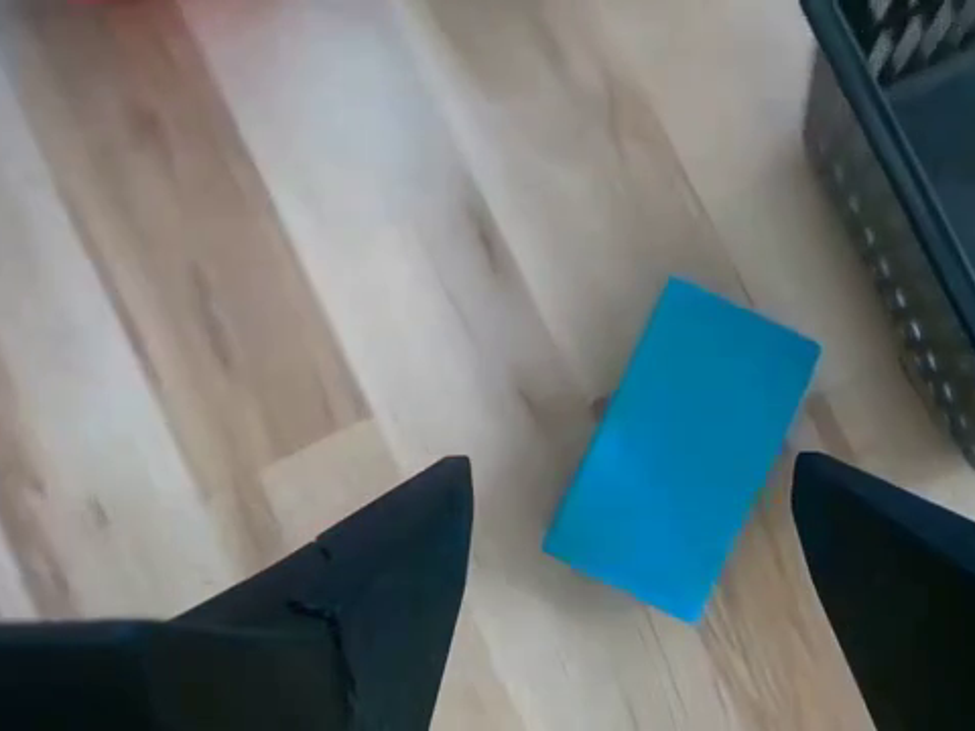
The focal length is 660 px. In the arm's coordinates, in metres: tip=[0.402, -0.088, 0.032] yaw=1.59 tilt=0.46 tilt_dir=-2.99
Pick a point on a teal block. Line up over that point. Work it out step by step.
Teal block: at (683, 447)
Where the gripper would land: (643, 470)
Offset right in the image ≈ 0.008 m
Offset up in the image ≈ 0.004 m
Image right, in the arm's axes = (cos(yaw), sin(yaw)) = (cos(1.59), sin(1.59)) = (-0.019, 1.000)
Image up, in the arm's axes = (-sin(yaw), cos(yaw)) = (-1.000, -0.019)
Move = offset right * image right + offset up * image up = 0.008 * (-0.019, 1.000) + 0.004 * (-1.000, -0.019) = (-0.004, 0.008) m
Target = tip + move = (0.402, -0.088) + (-0.004, 0.008) = (0.398, -0.080) m
Distance to move = sqrt((-0.004)^2 + 0.008^2) = 0.009 m
Already lined up (within 0.02 m)? 0.009 < 0.02, so yes
